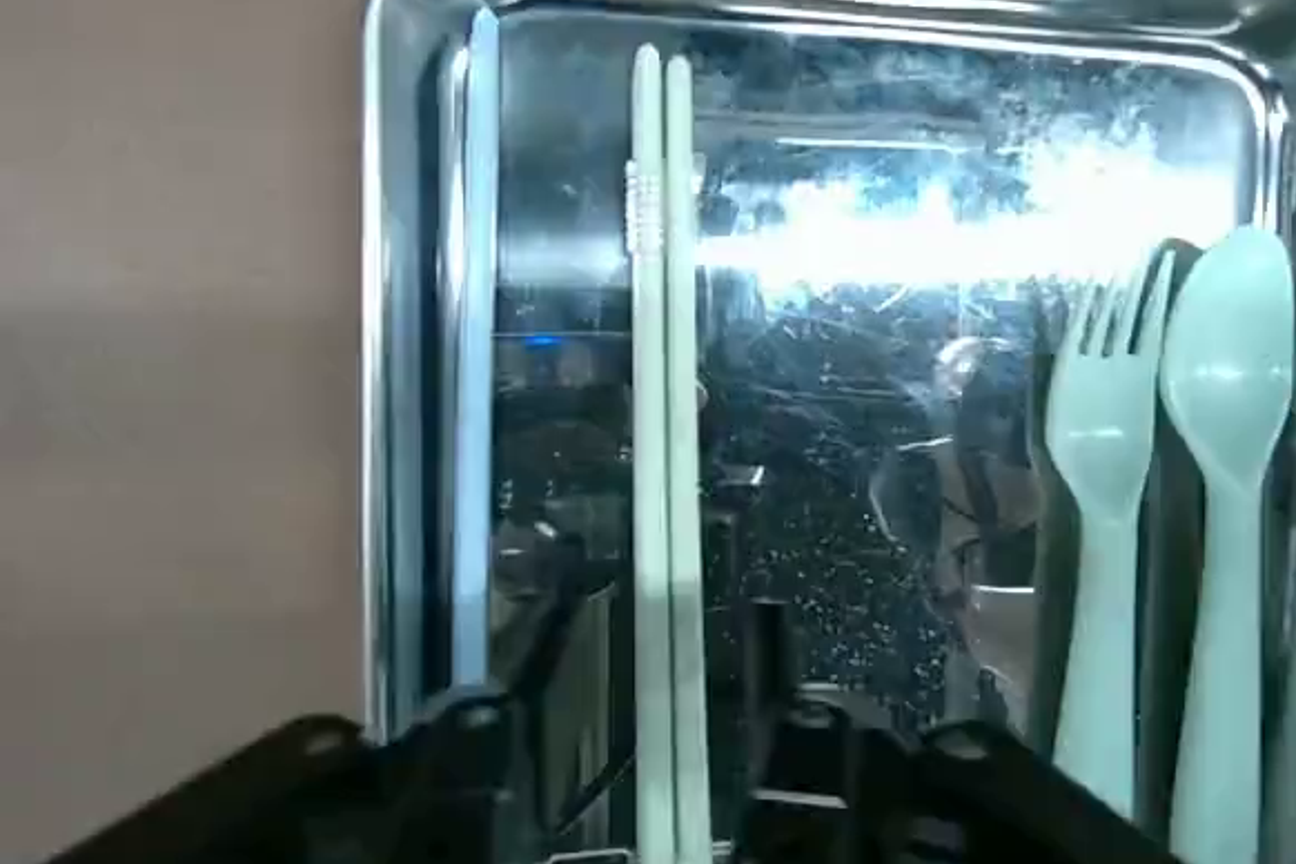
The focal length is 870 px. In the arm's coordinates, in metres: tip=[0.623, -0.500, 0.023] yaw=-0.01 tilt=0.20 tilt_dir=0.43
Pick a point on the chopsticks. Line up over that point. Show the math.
Chopsticks: at (662, 486)
Going straight down, the gripper lands at: (660, 613)
Offset right in the image ≈ 0.001 m
Offset up in the image ≈ 0.025 m
Image right, in the arm's axes = (cos(yaw), sin(yaw)) = (cos(-0.01), sin(-0.01)) = (1.000, -0.010)
Image up, in the arm's axes = (-sin(yaw), cos(yaw)) = (0.010, 1.000)
Move = offset right * image right + offset up * image up = 0.001 * (1.000, -0.010) + 0.025 * (0.010, 1.000) = (0.001, 0.025) m
Goal = tip + move = (0.623, -0.500) + (0.001, 0.025) = (0.624, -0.475) m
Length of the move = sqrt(0.001^2 + 0.025^2) = 0.025 m
Lined up already (within 0.02 m)? 0.025 >= 0.02, so no
